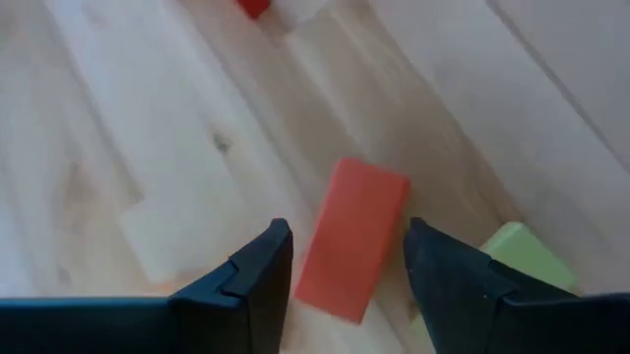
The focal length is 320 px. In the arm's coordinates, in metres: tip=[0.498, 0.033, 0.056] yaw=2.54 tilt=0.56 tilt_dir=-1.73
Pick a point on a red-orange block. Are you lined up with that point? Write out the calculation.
Red-orange block: pixel (351, 239)
Where the gripper would land: (353, 234)
Error right in the image ≈ -0.001 m
Error up in the image ≈ -0.002 m
Image right, in the arm's axes = (cos(yaw), sin(yaw)) = (cos(2.54), sin(2.54)) = (-0.824, 0.566)
Image up, in the arm's axes = (-sin(yaw), cos(yaw)) = (-0.566, -0.824)
Move = error right × image right + error up × image up = -0.001 × (-0.824, 0.566) + (-0.002) × (-0.566, -0.824) = (0.002, 0.001) m
Target = tip + move = (0.498, 0.033) + (0.002, 0.001) = (0.500, 0.034) m
Length of the move = √(0.002² + 0.001²) = 0.002 m
Lined up (within 0.02 m)? 0.002 < 0.02, so yes
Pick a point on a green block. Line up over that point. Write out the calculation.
Green block: pixel (521, 261)
Where the gripper would land: (353, 234)
Error right in the image ≈ 0.063 m
Error up in the image ≈ -0.011 m
Image right, in the arm's axes = (cos(yaw), sin(yaw)) = (cos(2.54), sin(2.54)) = (-0.824, 0.566)
Image up, in the arm's axes = (-sin(yaw), cos(yaw)) = (-0.566, -0.824)
Move = error right × image right + error up × image up = 0.063 × (-0.824, 0.566) + (-0.011) × (-0.566, -0.824) = (-0.046, 0.045) m
Target = tip + move = (0.498, 0.033) + (-0.046, 0.045) = (0.452, 0.078) m
Length of the move = √((-0.046)² + 0.045²) = 0.064 m
Lined up before moving (within 0.02 m)? 0.064 ≥ 0.02, so no
